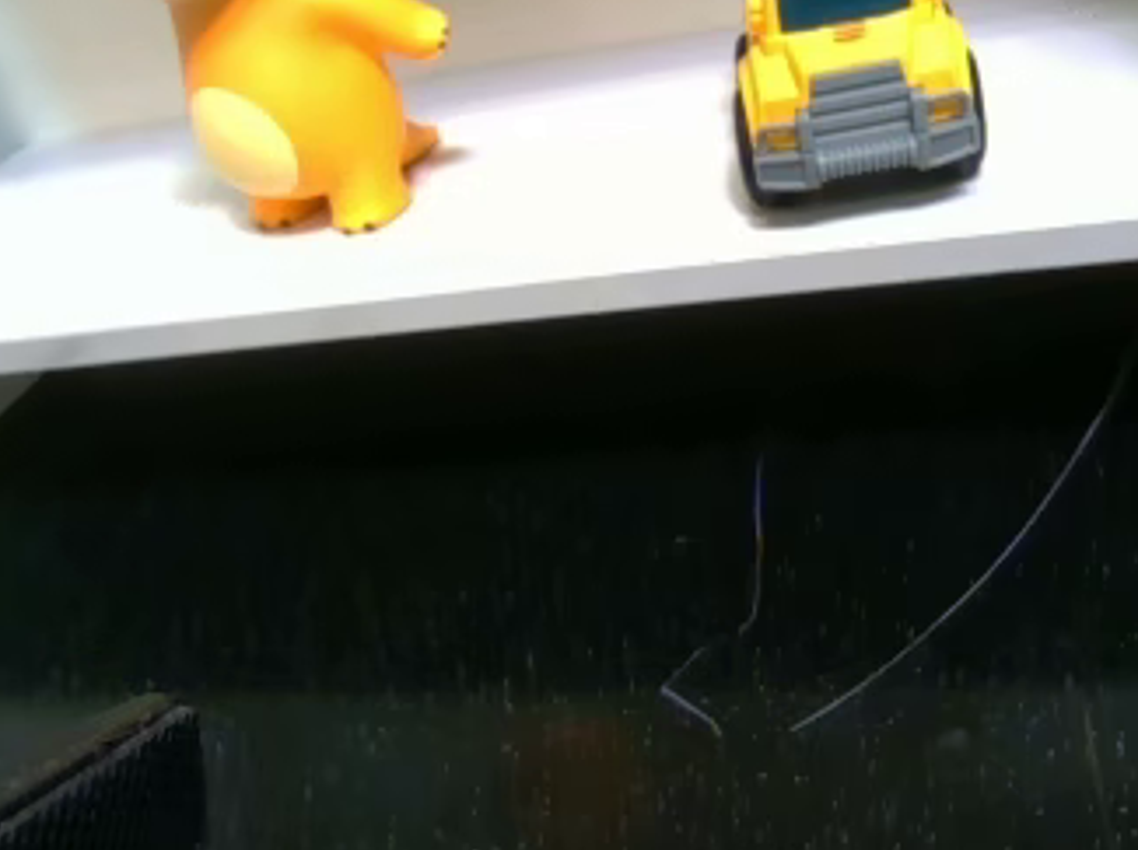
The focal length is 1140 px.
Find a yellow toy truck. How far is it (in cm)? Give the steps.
Position in the image: (856, 64)
Edges: (741, 43), (949, 15)
Size in pixels = √((949 - 741)² + (43 - 15)²) = 210 px
True size ≈ 5.2 cm
Depth = focal length × true size / size in pixels = 1140 × 5.2 / 210 = 28.2 cm
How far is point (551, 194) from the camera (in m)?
0.355
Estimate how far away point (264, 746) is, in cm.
31.6
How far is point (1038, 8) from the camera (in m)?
0.399
